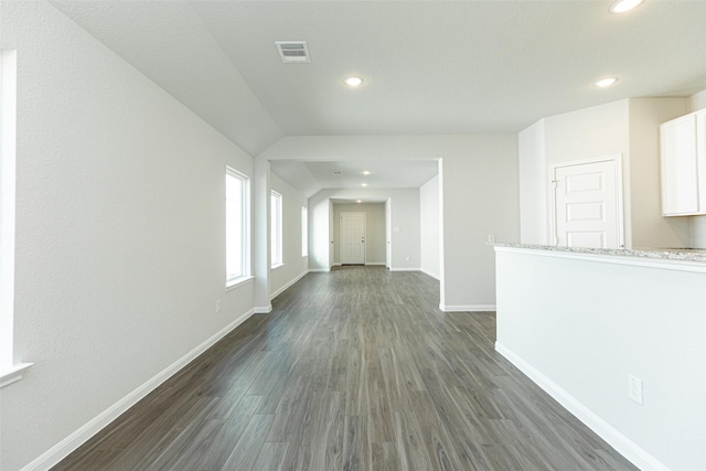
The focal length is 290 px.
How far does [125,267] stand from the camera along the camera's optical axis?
194 centimetres

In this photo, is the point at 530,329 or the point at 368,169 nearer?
the point at 530,329

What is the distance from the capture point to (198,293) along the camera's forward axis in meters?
2.83

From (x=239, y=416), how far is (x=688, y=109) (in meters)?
5.14

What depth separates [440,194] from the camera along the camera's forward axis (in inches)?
171

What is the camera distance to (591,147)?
135 inches

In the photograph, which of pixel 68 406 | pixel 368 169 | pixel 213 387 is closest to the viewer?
pixel 68 406

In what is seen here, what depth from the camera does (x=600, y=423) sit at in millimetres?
1645

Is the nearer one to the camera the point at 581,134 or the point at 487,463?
the point at 487,463

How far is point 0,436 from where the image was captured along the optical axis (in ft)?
4.03

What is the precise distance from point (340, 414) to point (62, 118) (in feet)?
7.49

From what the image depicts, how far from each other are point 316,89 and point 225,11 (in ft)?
3.72

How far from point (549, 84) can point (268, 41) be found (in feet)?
8.70

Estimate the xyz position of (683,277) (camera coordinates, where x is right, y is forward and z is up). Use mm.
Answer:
(1420, 1264, -180)

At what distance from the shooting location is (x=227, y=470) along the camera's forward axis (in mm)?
1414

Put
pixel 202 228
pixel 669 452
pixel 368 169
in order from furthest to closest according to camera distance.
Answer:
pixel 368 169 > pixel 202 228 > pixel 669 452

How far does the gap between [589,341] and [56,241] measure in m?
3.00

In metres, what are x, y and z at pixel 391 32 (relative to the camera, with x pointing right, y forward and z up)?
(0.27, 2.10, 1.45)

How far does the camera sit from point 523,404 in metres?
1.96

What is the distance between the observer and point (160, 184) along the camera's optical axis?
2.30 metres

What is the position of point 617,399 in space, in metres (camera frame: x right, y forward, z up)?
(1.40, 1.56, -0.87)

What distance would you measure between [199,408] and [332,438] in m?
0.94

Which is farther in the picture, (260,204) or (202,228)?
(260,204)
